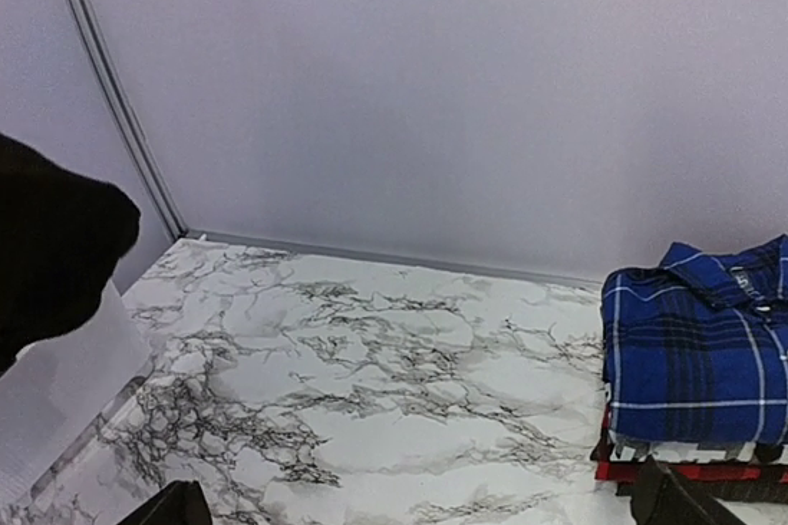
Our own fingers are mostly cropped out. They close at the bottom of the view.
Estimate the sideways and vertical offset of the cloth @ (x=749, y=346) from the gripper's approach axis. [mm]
Right 242 mm / down 91 mm.
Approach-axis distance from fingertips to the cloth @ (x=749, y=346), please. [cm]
17.2 cm.
